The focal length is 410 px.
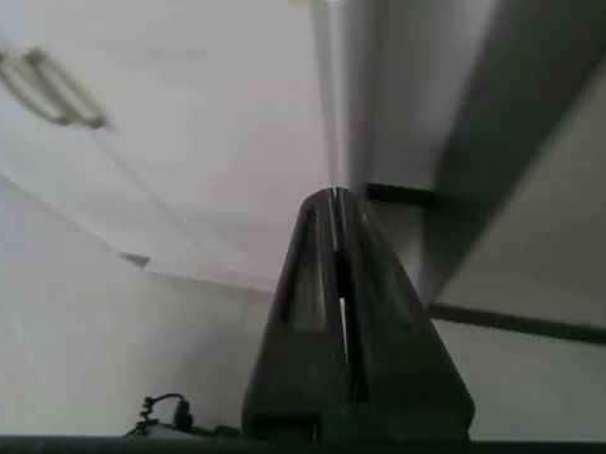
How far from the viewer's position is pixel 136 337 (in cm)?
103.7

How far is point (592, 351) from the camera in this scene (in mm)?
902

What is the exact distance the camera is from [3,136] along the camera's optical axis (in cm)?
49.7

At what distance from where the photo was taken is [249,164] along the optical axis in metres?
0.46

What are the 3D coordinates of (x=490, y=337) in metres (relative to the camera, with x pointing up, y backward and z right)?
(-0.250, -0.930, 0.425)

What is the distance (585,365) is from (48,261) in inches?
52.88

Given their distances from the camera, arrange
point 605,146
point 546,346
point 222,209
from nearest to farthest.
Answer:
point 605,146 → point 222,209 → point 546,346

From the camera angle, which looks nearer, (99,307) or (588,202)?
(588,202)

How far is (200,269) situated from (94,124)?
0.63m

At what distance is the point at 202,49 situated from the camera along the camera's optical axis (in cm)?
29.6

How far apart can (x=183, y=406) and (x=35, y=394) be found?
408 millimetres

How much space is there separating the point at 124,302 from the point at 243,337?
32.9cm

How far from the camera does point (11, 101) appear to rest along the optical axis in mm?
415

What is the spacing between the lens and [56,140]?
48.1 centimetres

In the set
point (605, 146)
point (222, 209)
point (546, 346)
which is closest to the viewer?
point (605, 146)

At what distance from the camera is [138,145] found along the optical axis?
0.45 meters

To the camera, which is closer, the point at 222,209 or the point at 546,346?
the point at 222,209

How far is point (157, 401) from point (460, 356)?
2.338 ft

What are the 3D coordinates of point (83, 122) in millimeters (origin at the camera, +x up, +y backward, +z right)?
(108, -429, -227)

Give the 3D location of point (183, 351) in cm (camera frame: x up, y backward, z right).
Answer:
(-30.4, -101.2, -29.1)

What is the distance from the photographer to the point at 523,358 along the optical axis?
0.91 metres

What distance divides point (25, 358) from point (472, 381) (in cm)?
110.6

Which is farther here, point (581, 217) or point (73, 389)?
point (73, 389)
